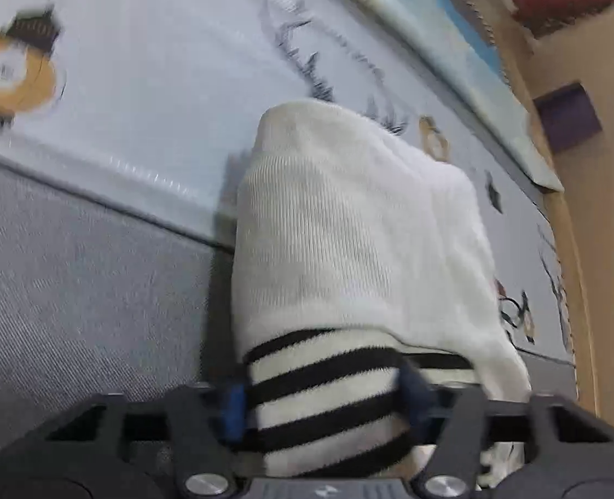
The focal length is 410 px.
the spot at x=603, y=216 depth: 101 cm.
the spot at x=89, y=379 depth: 13 cm.
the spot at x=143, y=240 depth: 17 cm.
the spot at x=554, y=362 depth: 56 cm.
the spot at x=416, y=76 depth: 46 cm.
